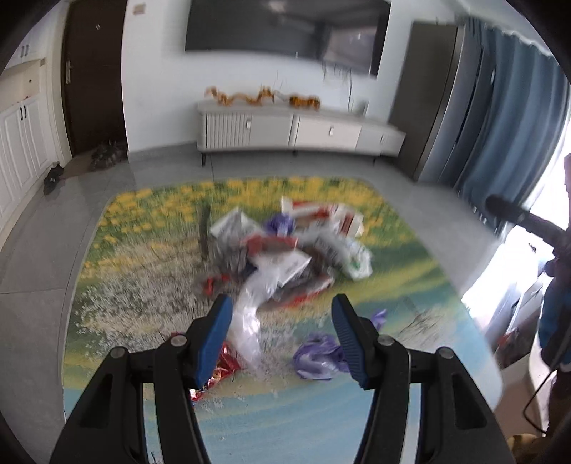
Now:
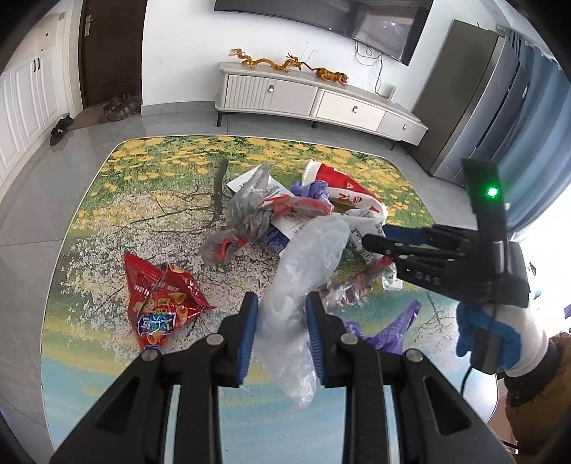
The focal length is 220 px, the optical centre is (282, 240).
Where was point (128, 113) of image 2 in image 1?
[115, 160]
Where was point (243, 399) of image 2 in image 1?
[240, 408]
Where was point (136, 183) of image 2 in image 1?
[133, 235]
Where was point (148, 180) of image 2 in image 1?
[143, 231]
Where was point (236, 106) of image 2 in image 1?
[218, 146]
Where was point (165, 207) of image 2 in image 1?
[160, 254]
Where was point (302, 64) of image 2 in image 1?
[275, 96]
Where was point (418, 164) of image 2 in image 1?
[402, 172]
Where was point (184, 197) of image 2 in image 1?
[175, 244]
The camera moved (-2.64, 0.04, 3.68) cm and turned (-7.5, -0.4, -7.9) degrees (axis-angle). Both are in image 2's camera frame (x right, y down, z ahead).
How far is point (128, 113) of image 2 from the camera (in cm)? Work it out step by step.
Same point in image 1: (115, 160)
Lens distortion: too large to triangulate
Estimated depth ≈ 117.9 cm
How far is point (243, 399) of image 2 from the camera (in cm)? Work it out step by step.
Same point in image 1: (240, 408)
Lens distortion: too large to triangulate
Estimated depth ≈ 14.0 cm
